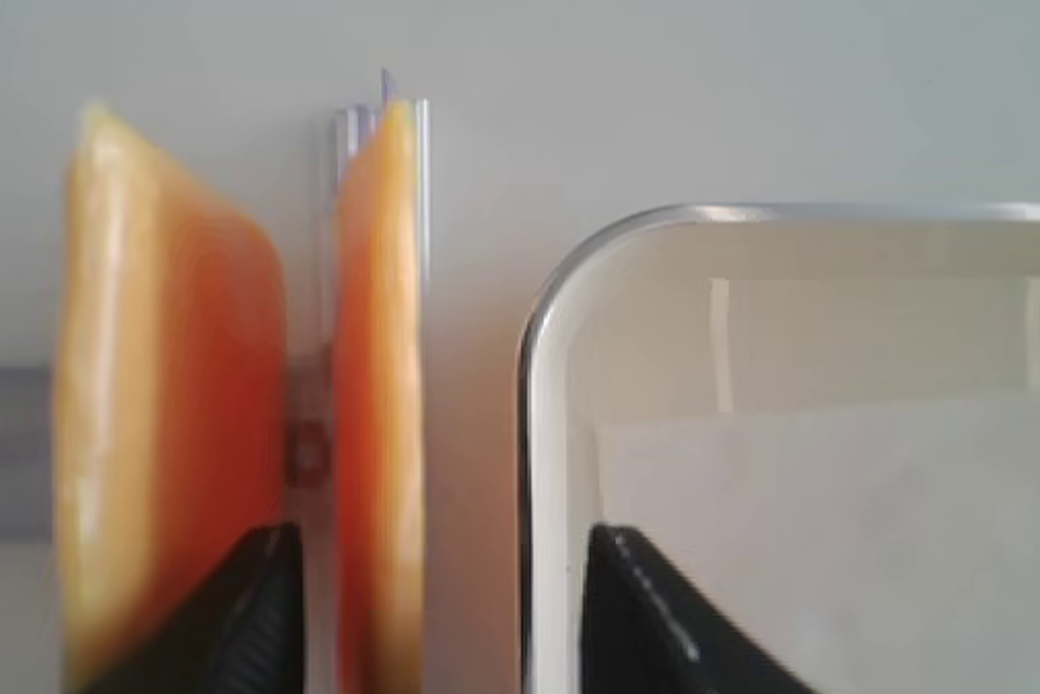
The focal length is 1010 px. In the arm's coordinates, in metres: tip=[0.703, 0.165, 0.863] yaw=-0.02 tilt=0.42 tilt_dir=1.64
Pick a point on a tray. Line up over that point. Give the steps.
Tray: at (540, 501)
Spot straight below the gripper: (443, 565)
Offset right in the image ≈ 0.017 m
Offset up in the image ≈ -0.001 m
Image right, in the arm's axes = (cos(yaw), sin(yaw)) = (cos(-0.02), sin(-0.02)) = (1.000, -0.020)
Image up, in the arm's axes = (-sin(yaw), cos(yaw)) = (0.020, 1.000)
Move = offset right × image right + offset up × image up = 0.017 × (1.000, -0.020) + (-0.001) × (0.020, 1.000) = (0.017, -0.001) m
New position = tip + move = (0.703, 0.165) + (0.017, -0.001) = (0.720, 0.164) m
Distance to move = √(0.017² + (-0.001)²) = 0.017 m
Already lined up (within 0.02 m)? 0.017 < 0.02, so yes
